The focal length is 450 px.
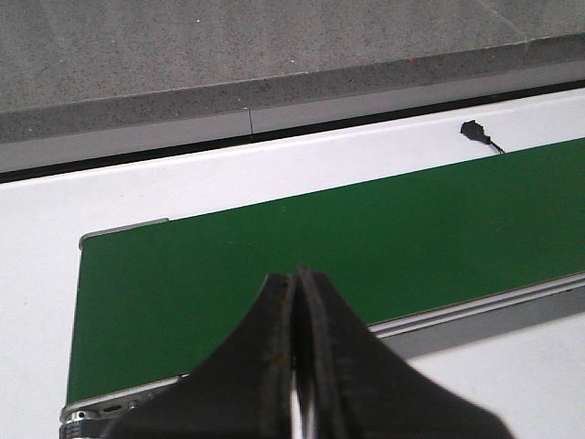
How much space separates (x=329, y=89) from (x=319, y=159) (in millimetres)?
89

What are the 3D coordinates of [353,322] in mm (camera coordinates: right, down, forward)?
(12, 25, 90)

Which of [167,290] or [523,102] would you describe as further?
[523,102]

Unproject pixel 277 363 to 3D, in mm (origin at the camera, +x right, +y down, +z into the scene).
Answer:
(-3, 27, 74)

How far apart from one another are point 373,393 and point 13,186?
610mm

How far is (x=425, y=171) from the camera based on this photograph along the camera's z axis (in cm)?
45.0

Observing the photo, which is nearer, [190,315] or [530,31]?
[190,315]

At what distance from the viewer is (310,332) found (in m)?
0.093

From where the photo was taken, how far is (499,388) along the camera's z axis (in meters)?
0.364

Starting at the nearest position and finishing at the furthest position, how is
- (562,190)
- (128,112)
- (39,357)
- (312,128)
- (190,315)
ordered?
(190,315) < (39,357) < (562,190) < (128,112) < (312,128)

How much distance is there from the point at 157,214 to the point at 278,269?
0.678 ft

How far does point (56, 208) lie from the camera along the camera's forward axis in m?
0.528

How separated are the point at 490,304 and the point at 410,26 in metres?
0.419

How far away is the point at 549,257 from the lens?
37.0 centimetres

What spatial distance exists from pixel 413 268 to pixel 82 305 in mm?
265

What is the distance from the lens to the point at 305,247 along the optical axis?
38.8 cm

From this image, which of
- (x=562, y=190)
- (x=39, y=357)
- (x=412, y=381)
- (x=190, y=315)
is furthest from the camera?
(x=562, y=190)

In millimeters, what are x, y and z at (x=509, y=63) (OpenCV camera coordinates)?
(288, -180, 601)

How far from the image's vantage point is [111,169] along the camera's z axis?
0.574 meters

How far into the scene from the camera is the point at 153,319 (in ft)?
1.125

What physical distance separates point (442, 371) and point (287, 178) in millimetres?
277

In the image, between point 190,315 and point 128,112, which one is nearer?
point 190,315

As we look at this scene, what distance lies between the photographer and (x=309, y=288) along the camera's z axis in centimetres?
10.6
